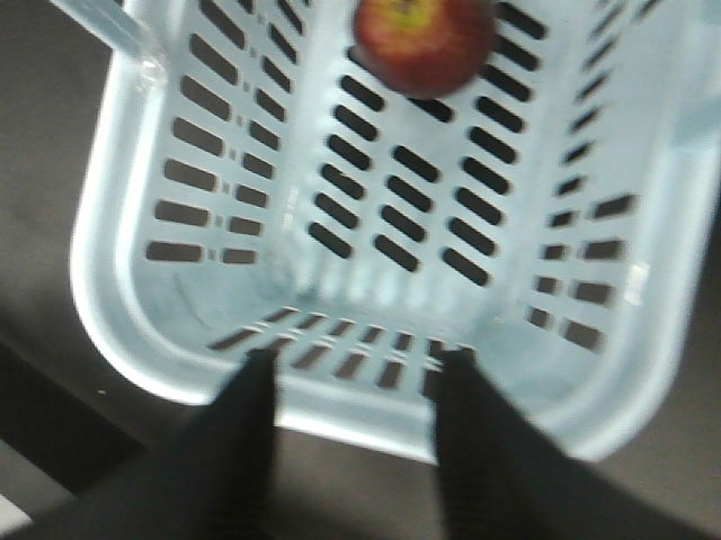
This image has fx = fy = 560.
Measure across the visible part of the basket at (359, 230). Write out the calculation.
True size ≈ 20.0 cm
Edges: (76, 230), (706, 230)
Size in pixels = 706 − 76 = 630 px
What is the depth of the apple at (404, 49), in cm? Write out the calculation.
True size ≈ 6.7 cm
Edges: (354, 49), (491, 49)
Size in pixels = 491 − 354 = 137 px
Distance from the camera = focal length × true size ÷ size in pixels = 560 × 6.7 ÷ 137 = 27.4 cm
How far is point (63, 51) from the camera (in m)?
0.363
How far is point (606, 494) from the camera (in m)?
0.069
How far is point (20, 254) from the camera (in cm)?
36.1
